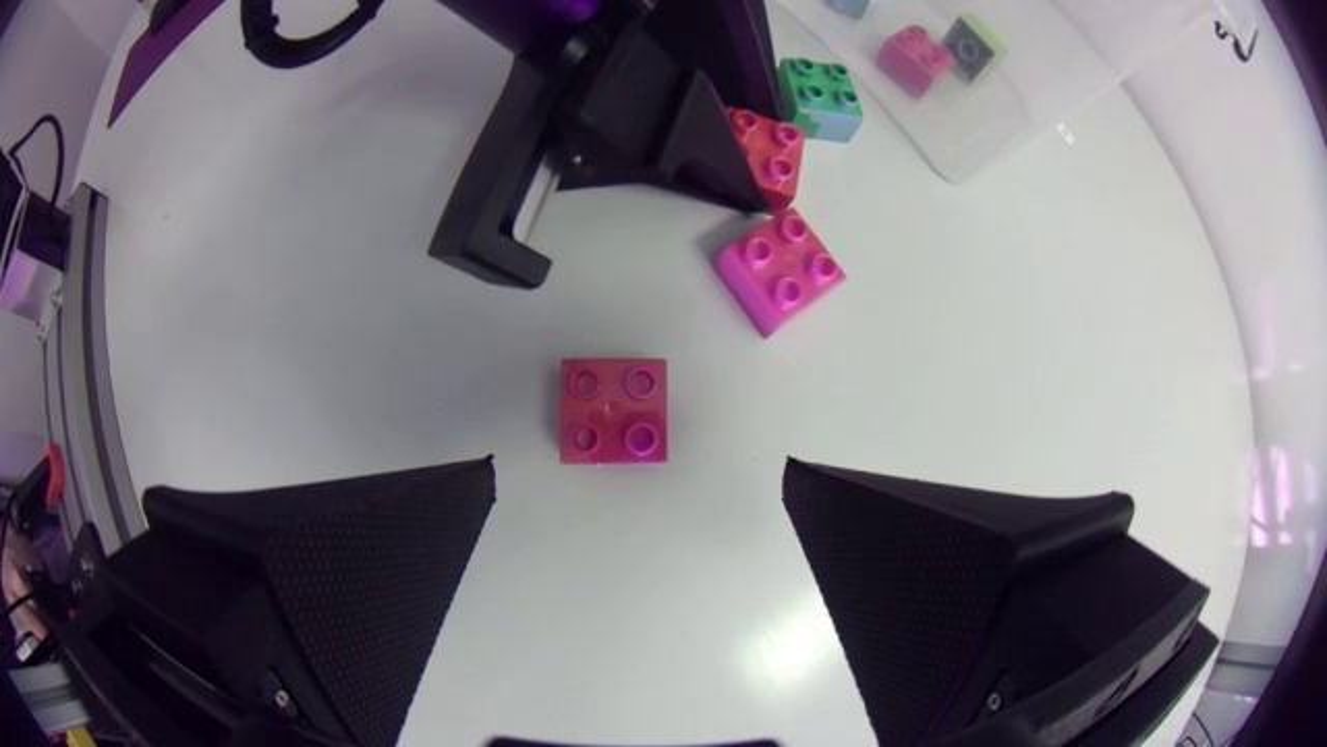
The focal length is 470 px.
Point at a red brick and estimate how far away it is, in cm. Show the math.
Pixel: (614, 407)
Endpoints: (558, 410), (666, 410)
Size in the image = 666 − 558 = 108 px
Real size ≈ 3.2 cm
Depth = focal length × real size ÷ size in the image = 470 × 3.2 ÷ 108 = 13.9 cm
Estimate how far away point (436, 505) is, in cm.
7.5
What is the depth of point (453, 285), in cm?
16.3
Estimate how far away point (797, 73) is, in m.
0.167
